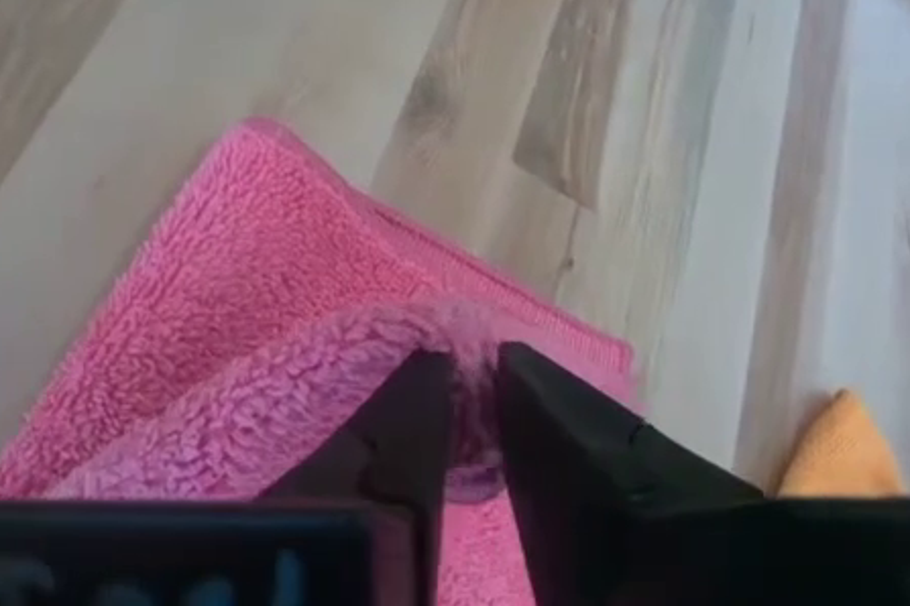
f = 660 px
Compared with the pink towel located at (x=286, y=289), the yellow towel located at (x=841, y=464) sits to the right in the photo.
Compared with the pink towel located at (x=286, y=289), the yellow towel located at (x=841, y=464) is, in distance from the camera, farther.
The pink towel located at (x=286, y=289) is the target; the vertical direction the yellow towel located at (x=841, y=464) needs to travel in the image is up.
